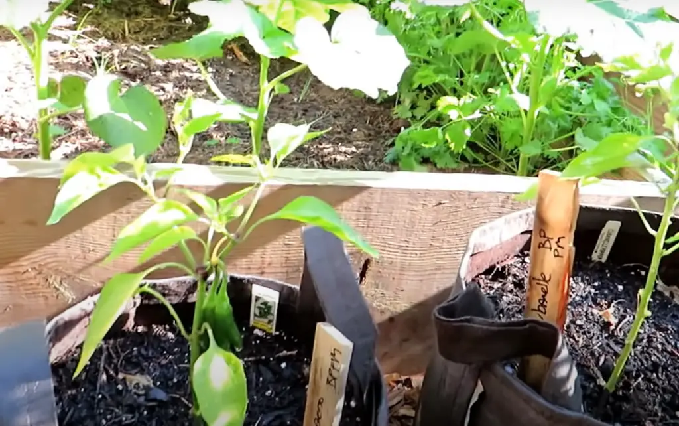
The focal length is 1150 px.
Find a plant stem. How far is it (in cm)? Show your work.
Location: (533, 103)
Opposite edges: (520, 174), (545, 34)
Size in the image = √((545 - 520)² + (174 - 34)²) = 142 px
Real size ≈ 19.6 cm
Depth = focal length × real size / size in the image = 1150 × 19.6 / 142 = 158.7 cm
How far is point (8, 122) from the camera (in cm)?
173.3
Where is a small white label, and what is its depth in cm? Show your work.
Location: (264, 308)
Opposite edges: (262, 285), (264, 331)
Size in the image = √((264 - 262)² + (331 - 285)²) = 46 px
Real size ≈ 5.2 cm
Depth = focal length × real size / size in the image = 1150 × 5.2 / 46 = 130.0 cm
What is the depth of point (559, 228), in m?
1.178
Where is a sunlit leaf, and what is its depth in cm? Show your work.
Location: (320, 219)
Opposite edges: (285, 206), (377, 253)
Size in the image = √((377 - 285)² + (253 - 206)²) = 103 px
Real size ≈ 9.6 cm
Depth = focal length × real size / size in the image = 1150 × 9.6 / 103 = 107.2 cm
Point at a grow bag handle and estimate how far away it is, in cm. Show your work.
Location: (338, 298)
Opposite edges: (307, 226), (368, 388)
Size in the image = √((368 - 307)² + (388 - 226)²) = 173 px
Real size ≈ 18.4 cm
Depth = focal length × real size / size in the image = 1150 × 18.4 / 173 = 122.3 cm
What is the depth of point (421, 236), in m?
1.587
